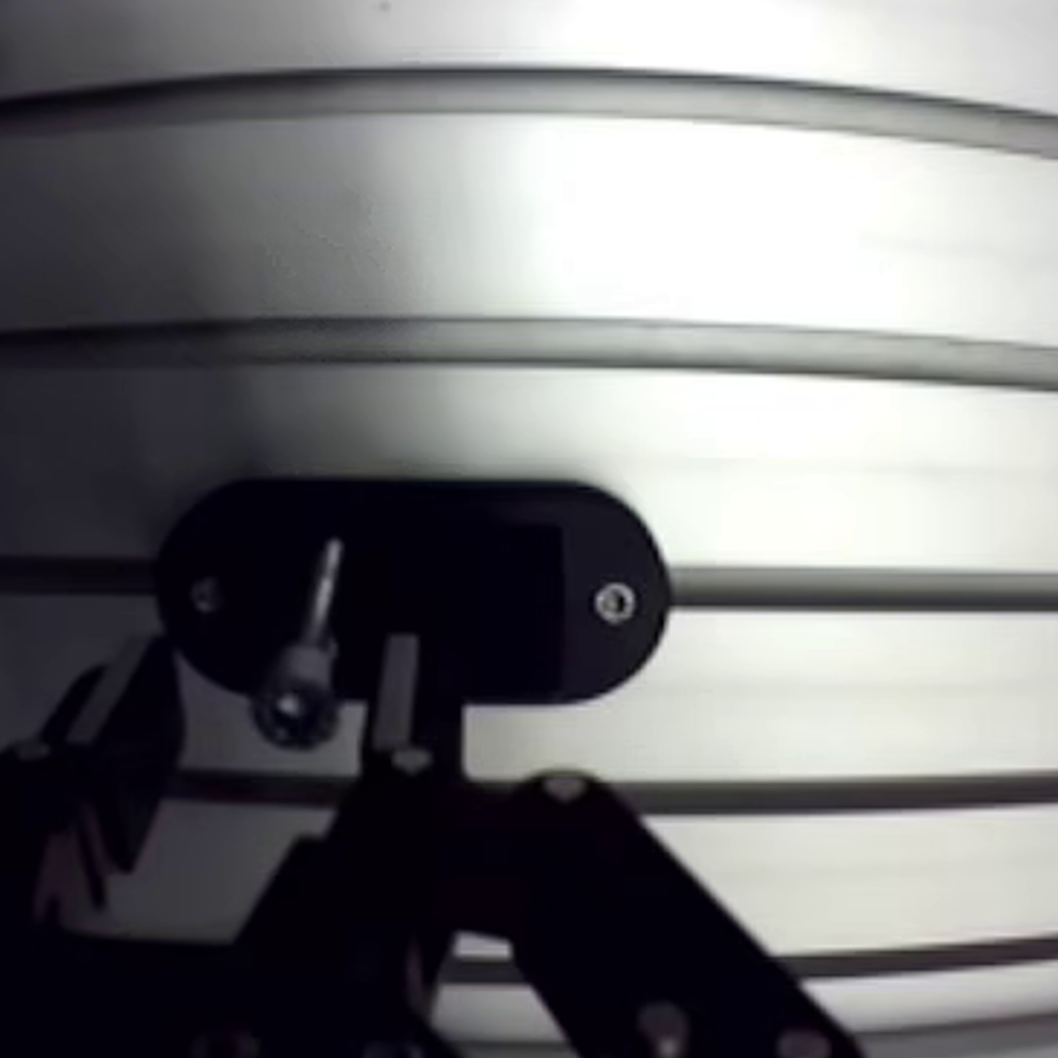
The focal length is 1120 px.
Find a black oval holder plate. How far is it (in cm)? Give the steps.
Location: (479, 560)
Opposite edges: (155, 588), (670, 594)
Size in the image = √((670 - 155)² + (594 - 588)²) = 515 px
Actual size ≈ 10.4 cm
Depth = focal length · actual size / size in the image = 1120 · 10.4 / 515 = 22.6 cm
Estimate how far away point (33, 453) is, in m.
0.224
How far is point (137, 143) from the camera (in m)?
0.204
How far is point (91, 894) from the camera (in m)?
0.136
